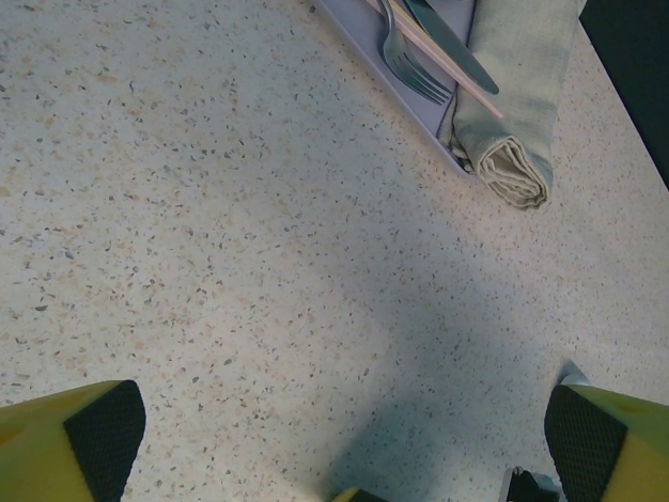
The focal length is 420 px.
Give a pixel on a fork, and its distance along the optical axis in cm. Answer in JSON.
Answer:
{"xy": [407, 60], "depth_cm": 28.1}

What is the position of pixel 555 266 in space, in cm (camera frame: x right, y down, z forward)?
(20.8, 1.5, 38.9)

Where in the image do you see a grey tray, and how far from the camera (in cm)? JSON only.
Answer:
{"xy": [364, 44], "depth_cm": 26.9}

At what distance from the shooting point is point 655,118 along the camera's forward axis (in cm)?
45.5

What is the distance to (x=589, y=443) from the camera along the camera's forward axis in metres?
0.08

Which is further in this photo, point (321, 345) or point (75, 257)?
point (321, 345)

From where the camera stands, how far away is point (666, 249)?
512 millimetres

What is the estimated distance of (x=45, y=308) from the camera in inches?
7.36

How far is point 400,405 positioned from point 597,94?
381 mm

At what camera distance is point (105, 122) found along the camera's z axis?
0.652ft

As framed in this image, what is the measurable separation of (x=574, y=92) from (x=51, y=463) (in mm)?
480

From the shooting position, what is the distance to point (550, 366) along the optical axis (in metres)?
0.39

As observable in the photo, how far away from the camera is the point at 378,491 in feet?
0.93

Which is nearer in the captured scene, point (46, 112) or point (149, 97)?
point (46, 112)

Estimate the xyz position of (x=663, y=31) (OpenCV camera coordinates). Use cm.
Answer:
(30.9, -20.7, 38.6)

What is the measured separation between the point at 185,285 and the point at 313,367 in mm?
93

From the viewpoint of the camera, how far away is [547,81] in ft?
1.07

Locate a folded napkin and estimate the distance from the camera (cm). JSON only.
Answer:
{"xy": [514, 92], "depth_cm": 32.4}

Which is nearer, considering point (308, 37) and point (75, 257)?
point (75, 257)
